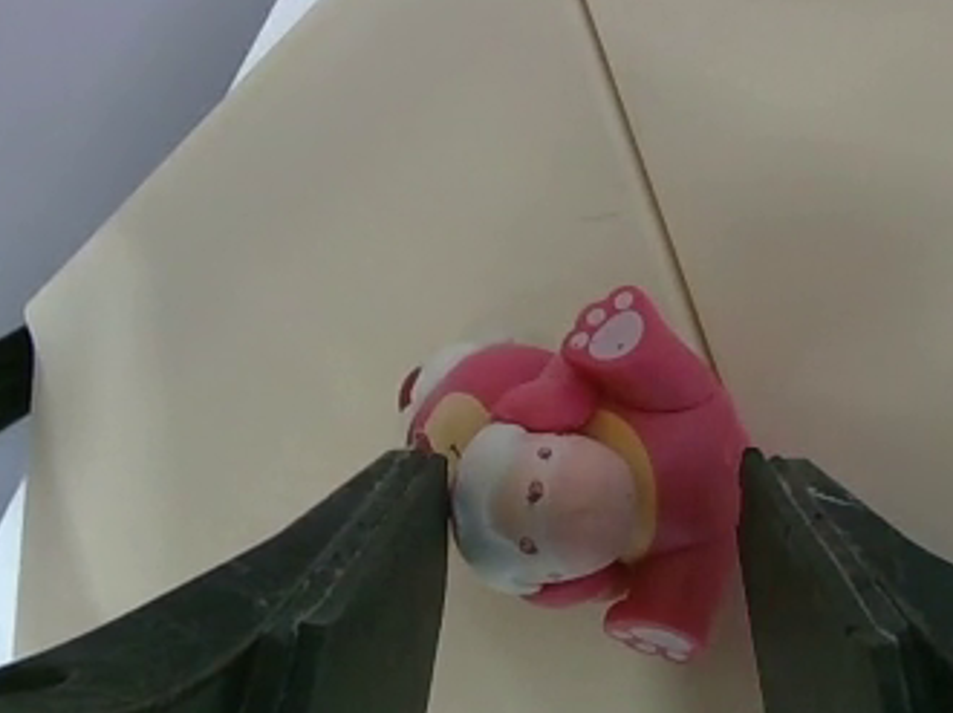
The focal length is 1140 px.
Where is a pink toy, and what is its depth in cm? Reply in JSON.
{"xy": [596, 451], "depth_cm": 14.6}
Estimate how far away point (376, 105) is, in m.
0.271
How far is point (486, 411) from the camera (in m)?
0.152
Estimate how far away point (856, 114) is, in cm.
17.8
